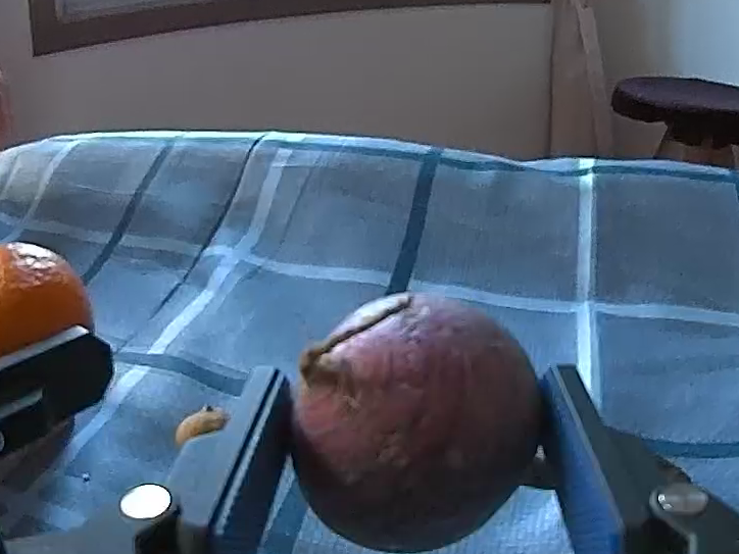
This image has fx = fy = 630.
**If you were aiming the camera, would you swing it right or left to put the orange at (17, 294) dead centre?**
left

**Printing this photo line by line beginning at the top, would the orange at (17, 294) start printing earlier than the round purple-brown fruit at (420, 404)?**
yes

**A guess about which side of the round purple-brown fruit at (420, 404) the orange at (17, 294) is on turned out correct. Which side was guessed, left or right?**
left

